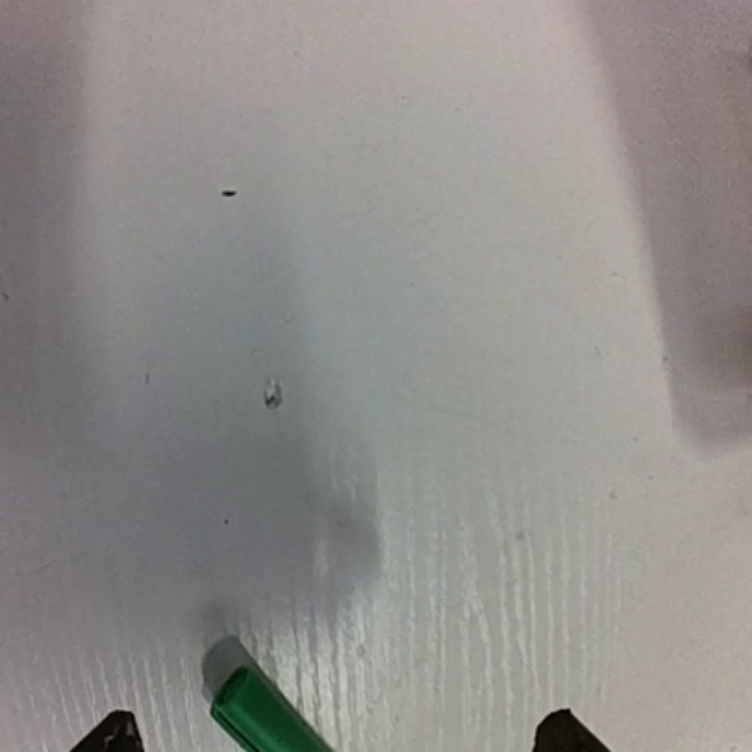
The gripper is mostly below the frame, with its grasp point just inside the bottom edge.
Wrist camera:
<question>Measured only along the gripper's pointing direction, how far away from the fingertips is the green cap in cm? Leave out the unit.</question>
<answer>2.2</answer>
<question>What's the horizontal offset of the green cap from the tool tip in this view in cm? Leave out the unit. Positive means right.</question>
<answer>-1.5</answer>
